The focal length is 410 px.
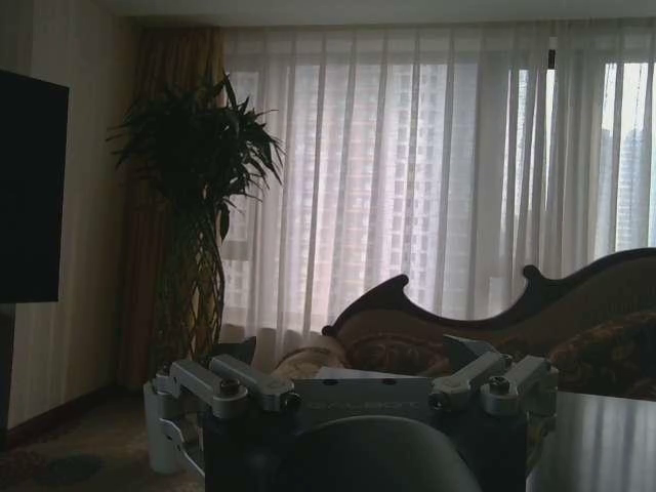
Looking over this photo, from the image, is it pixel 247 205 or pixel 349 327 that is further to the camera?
pixel 247 205

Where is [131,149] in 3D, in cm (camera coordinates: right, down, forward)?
(-82.2, -42.8, 167.8)

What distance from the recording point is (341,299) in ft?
7.969

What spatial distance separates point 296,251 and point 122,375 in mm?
1290

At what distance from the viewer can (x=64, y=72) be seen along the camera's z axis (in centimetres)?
197.3

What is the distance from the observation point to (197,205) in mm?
1786

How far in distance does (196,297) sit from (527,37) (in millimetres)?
2325

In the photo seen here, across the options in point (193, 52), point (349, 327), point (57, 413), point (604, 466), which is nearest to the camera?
point (604, 466)

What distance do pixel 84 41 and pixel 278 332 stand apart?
190.1 centimetres

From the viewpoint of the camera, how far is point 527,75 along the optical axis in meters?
2.305

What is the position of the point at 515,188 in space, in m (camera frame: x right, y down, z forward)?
(1.073, -0.365, 2.309)

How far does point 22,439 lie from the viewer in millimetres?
1891

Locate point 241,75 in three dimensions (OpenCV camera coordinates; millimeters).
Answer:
(-556, -1124, 2563)

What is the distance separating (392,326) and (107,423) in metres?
1.602

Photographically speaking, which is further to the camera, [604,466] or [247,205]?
[247,205]

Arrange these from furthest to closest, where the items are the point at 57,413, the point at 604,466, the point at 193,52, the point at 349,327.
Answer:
1. the point at 193,52
2. the point at 57,413
3. the point at 349,327
4. the point at 604,466

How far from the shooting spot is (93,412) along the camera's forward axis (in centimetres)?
222.6

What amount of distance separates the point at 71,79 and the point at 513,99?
7.810 ft

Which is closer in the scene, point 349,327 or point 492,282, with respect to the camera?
point 349,327

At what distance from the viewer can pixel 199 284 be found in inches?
73.79

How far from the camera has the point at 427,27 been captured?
92.65 inches

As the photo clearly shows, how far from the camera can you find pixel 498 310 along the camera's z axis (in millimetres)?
2292

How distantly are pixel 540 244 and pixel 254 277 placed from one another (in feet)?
5.596
